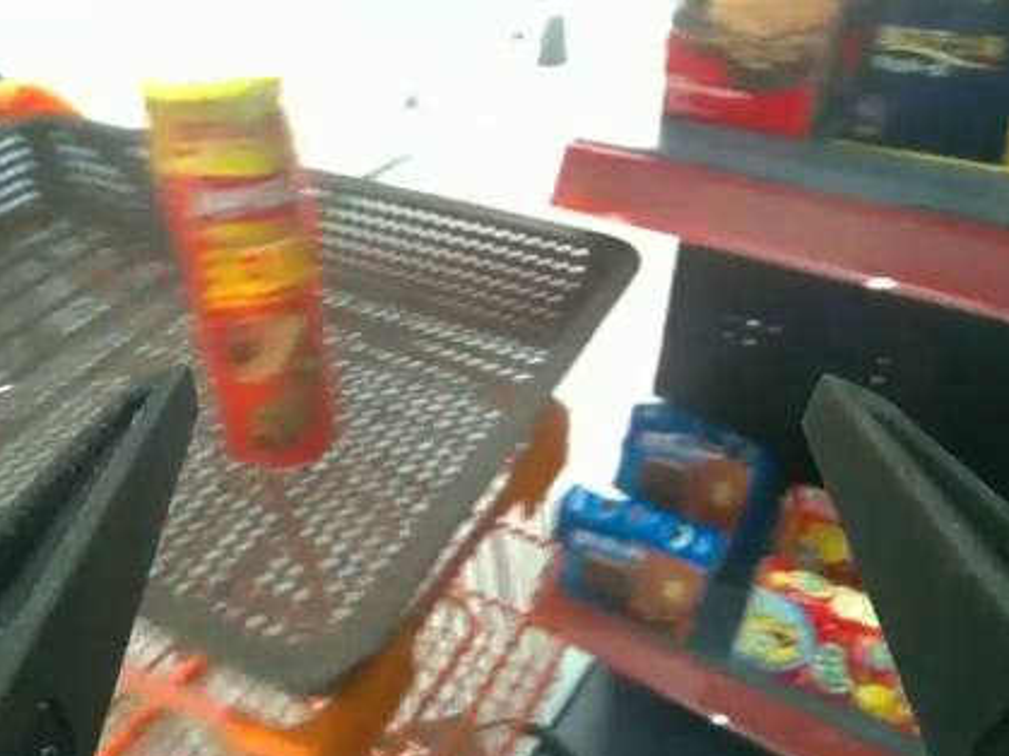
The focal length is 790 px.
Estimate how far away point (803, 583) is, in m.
0.621
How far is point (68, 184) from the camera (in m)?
0.651
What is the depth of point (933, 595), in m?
0.093
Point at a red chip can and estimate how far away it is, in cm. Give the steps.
Position in the image: (242, 266)
Opposite edges: (186, 284), (319, 250)
Apparent size = sqrt((319 - 186)^2 + (284 - 250)^2) = 137 px
Actual size ≈ 6.2 cm
Depth = focal length * actual size / apparent size = 790 * 6.2 / 137 = 35.8 cm
